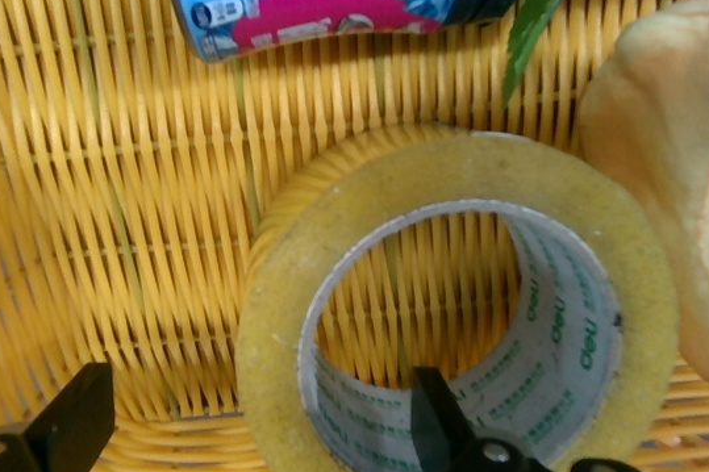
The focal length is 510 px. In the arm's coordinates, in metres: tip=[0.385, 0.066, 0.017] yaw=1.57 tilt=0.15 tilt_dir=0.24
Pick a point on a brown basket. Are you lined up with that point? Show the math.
Brown basket: pixel (79, 178)
Going straight down, the gripper lands at: (266, 378)
Error right in the picture ≈ -0.060 m
Error up in the picture ≈ 0.062 m
Picture right, in the arm's axes = (cos(yaw), sin(yaw)) = (cos(1.57), sin(1.57)) = (0.001, 1.000)
Picture up, in the arm's axes = (-sin(yaw), cos(yaw)) = (-1.000, 0.001)
Move = error right · picture right + error up · picture up = -0.060 · (0.001, 1.000) + 0.062 · (-1.000, 0.001) = (-0.062, -0.060) m
Goal = tip + move = (0.385, 0.066) + (-0.062, -0.060) = (0.323, 0.006) m
Distance to move = √((-0.062)² + (-0.060)²) = 0.086 m
Lined up (within 0.02 m)? 0.086 ≥ 0.02, so no
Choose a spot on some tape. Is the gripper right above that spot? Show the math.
Tape: pixel (574, 381)
Going straight down, the gripper lands at: (266, 378)
Error right in the picture ≈ 0.086 m
Error up in the picture ≈ 0.011 m
Picture right, in the arm's axes = (cos(yaw), sin(yaw)) = (cos(1.57), sin(1.57)) = (0.001, 1.000)
Picture up, in the arm's axes = (-sin(yaw), cos(yaw)) = (-1.000, 0.001)
Move = error right · picture right + error up · picture up = 0.086 · (0.001, 1.000) + 0.011 · (-1.000, 0.001) = (-0.011, 0.086) m
Goal = tip + move = (0.385, 0.066) + (-0.011, 0.086) = (0.374, 0.152) m
Distance to move = √((-0.011)² + 0.086²) = 0.087 m
Lined up (within 0.02 m)? 0.087 ≥ 0.02, so no
